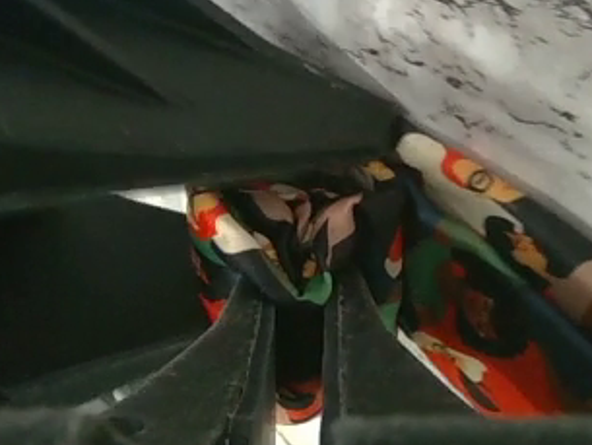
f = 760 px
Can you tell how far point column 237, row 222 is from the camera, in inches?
5.3 in.

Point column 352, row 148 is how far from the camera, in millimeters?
133 mm.

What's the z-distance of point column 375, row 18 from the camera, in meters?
0.133 m.

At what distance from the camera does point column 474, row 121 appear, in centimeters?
12.4 cm.

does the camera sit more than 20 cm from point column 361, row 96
No.

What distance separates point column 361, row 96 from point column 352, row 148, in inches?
0.4 in.

